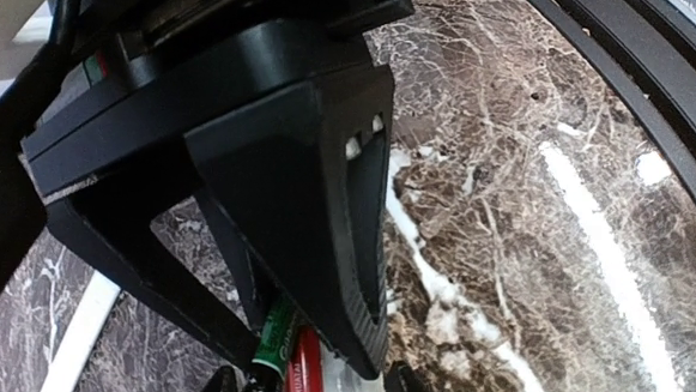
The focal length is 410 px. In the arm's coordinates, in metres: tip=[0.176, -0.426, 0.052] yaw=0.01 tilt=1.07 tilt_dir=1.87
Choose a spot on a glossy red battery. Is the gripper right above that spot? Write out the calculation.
Glossy red battery: pixel (304, 372)
Going straight down, the gripper lands at: (314, 382)
Error right in the picture ≈ -0.010 m
Error up in the picture ≈ 0.004 m
Picture right, in the arm's axes = (cos(yaw), sin(yaw)) = (cos(0.01), sin(0.01)) = (1.000, 0.010)
Picture up, in the arm's axes = (-sin(yaw), cos(yaw)) = (-0.010, 1.000)
Move = error right * picture right + error up * picture up = -0.010 * (1.000, 0.010) + 0.004 * (-0.010, 1.000) = (-0.010, 0.004) m
Target = tip + move = (0.176, -0.426) + (-0.010, 0.004) = (0.166, -0.422) m
Length of the move = sqrt((-0.010)^2 + 0.004^2) = 0.011 m
Lined up (within 0.02 m)? 0.011 < 0.02, so yes
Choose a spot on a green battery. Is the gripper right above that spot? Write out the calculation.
Green battery: pixel (275, 346)
Going straight down, the gripper lands at: (314, 382)
Error right in the picture ≈ -0.010 m
Error up in the picture ≈ 0.010 m
Picture right, in the arm's axes = (cos(yaw), sin(yaw)) = (cos(0.01), sin(0.01)) = (1.000, 0.010)
Picture up, in the arm's axes = (-sin(yaw), cos(yaw)) = (-0.010, 1.000)
Move = error right * picture right + error up * picture up = -0.010 * (1.000, 0.010) + 0.010 * (-0.010, 1.000) = (-0.010, 0.010) m
Target = tip + move = (0.176, -0.426) + (-0.010, 0.010) = (0.166, -0.416) m
Length of the move = sqrt((-0.010)^2 + 0.010^2) = 0.014 m
Lined up (within 0.02 m)? 0.014 < 0.02, so yes
